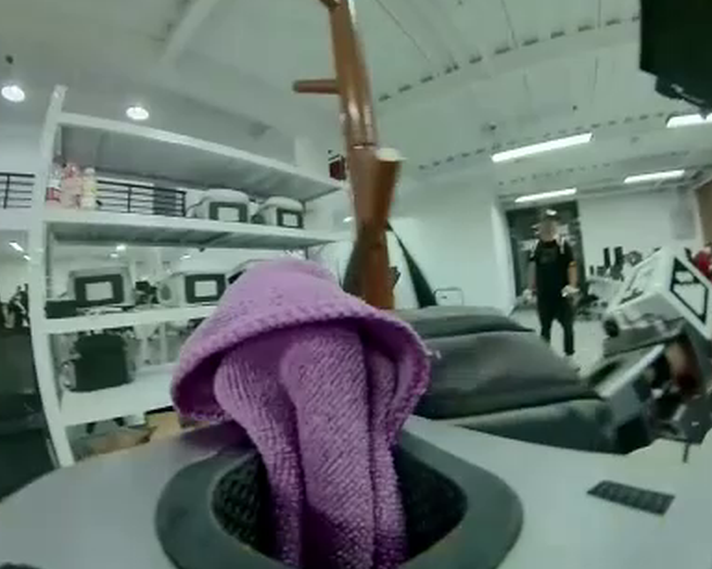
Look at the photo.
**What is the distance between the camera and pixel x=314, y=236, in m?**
1.79 m

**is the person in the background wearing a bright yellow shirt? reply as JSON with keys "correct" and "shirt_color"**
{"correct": false, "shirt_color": "black"}

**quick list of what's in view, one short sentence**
A cloth, a shelving rack with boxes and containers, a brown wooden pole, a dark padded item, a person in the background and ceiling lights.

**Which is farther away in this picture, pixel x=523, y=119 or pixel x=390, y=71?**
pixel x=523, y=119

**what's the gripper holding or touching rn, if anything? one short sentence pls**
It looks to be holding a piece of fabric with a textured, towel-like surface.

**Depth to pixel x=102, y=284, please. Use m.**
1.00 m

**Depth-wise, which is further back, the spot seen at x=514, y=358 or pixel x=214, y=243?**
pixel x=214, y=243

